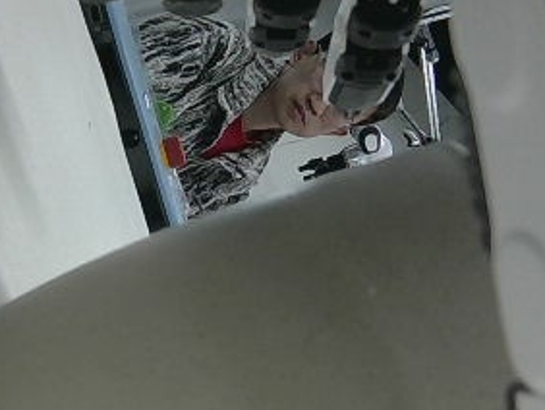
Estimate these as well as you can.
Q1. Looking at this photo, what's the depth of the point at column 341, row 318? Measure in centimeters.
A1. 15.5 centimetres.

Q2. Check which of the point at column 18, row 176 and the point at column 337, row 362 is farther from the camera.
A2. The point at column 18, row 176.

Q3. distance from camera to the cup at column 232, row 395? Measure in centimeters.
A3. 15.4 centimetres.

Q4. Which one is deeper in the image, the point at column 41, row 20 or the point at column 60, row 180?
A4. The point at column 41, row 20.

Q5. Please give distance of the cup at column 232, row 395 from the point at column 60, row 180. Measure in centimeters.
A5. 21.0 centimetres.

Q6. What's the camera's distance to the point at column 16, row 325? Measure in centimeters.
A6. 17.1 centimetres.

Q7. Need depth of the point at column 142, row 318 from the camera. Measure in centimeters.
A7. 16.1 centimetres.

